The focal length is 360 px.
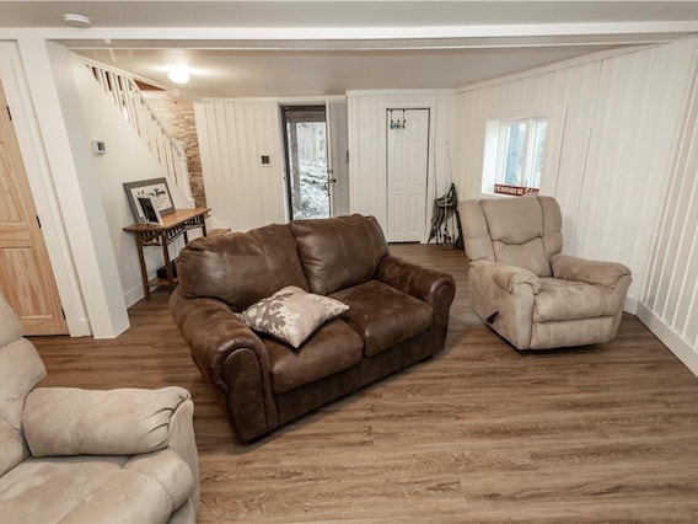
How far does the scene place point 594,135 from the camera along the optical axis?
10.6 ft

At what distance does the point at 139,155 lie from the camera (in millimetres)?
3965

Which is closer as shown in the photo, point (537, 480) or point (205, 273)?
point (537, 480)

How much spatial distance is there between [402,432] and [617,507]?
956mm

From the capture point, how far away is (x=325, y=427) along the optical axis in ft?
6.54

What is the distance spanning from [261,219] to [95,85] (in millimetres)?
2979

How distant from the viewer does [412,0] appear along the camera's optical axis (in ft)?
6.49

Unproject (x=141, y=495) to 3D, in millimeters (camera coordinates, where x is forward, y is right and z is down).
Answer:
(1062, -589, 665)

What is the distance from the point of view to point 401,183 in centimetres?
541

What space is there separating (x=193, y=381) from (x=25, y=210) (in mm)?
1822

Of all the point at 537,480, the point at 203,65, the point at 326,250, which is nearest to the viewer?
the point at 537,480

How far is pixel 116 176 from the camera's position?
3.53 m

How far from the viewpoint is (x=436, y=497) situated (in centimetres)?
156

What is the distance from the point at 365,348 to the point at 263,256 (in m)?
0.87

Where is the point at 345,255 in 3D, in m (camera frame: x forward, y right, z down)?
(2.61, -0.02, -0.05)

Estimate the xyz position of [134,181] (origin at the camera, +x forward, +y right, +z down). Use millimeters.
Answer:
(3827, -2195, -829)

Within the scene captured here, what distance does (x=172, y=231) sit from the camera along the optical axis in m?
4.00

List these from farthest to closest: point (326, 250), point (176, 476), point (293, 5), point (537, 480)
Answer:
point (326, 250) → point (293, 5) → point (537, 480) → point (176, 476)

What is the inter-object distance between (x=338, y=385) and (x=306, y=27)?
7.47 feet

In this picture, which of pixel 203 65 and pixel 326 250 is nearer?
pixel 326 250

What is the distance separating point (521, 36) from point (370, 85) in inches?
100

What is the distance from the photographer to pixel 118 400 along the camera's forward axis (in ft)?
4.18

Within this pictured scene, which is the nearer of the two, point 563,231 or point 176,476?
point 176,476
